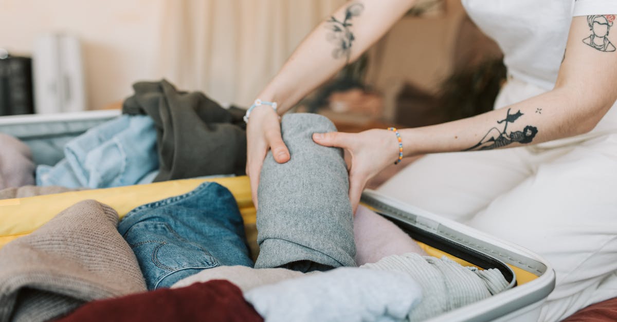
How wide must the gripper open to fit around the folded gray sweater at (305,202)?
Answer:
0.126 m
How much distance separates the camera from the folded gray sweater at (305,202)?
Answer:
0.871 m
